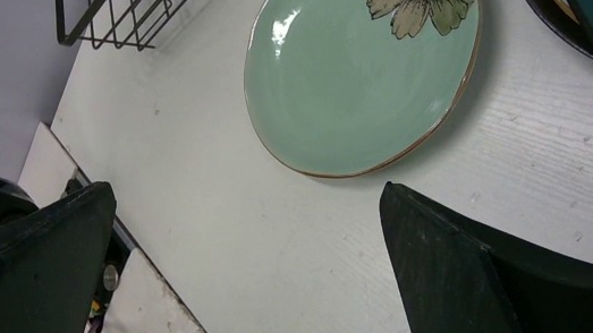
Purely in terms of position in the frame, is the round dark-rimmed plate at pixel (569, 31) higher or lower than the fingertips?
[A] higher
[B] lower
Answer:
A
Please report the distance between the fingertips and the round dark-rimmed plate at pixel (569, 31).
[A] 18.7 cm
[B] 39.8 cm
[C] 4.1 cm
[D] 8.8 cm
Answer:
A
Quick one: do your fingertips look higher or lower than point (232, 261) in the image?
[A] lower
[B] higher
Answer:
B
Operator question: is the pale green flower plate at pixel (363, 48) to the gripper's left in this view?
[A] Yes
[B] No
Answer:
B
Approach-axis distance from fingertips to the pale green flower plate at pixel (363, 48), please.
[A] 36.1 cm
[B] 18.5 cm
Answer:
B
